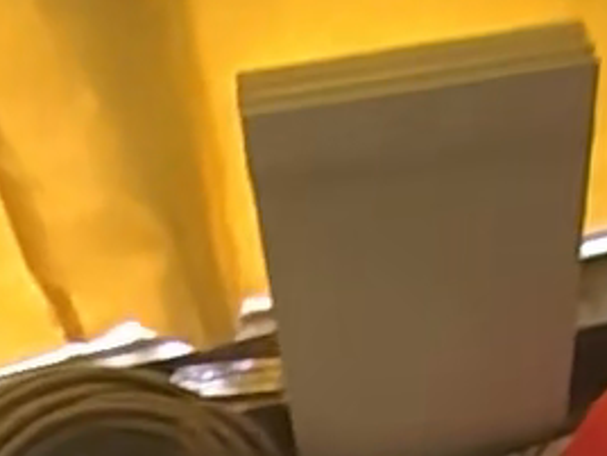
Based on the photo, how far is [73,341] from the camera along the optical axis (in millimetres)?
1593

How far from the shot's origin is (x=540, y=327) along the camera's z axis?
4.926ft

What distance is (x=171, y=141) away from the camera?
1.33 metres

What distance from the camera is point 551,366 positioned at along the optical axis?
1.54 meters

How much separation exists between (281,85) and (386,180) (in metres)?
0.17

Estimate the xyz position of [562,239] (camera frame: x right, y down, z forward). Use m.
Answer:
(0.279, 0.012, 1.394)

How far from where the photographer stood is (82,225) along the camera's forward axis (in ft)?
4.63

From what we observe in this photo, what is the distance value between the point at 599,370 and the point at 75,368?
65.7 cm

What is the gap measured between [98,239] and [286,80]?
321mm

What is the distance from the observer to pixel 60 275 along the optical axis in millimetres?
1493

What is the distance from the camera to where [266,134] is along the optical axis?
4.240ft

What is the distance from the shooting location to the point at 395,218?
1.38 meters

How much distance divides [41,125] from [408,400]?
0.57 m

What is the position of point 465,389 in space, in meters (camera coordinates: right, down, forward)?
(0.197, 0.196, 1.575)

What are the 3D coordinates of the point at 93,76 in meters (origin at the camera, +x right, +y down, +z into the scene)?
(-0.201, -0.145, 1.263)

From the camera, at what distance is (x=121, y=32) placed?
1.22 meters
